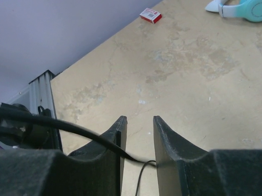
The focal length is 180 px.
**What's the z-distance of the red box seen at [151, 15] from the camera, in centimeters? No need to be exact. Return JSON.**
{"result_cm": 59}

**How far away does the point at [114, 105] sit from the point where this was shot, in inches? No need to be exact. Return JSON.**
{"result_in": 19}

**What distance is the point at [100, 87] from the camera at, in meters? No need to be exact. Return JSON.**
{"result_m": 0.54}

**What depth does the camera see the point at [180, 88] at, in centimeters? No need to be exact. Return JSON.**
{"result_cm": 42}

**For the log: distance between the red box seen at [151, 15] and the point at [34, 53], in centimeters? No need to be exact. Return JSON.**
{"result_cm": 43}

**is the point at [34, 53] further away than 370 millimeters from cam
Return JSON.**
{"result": true}

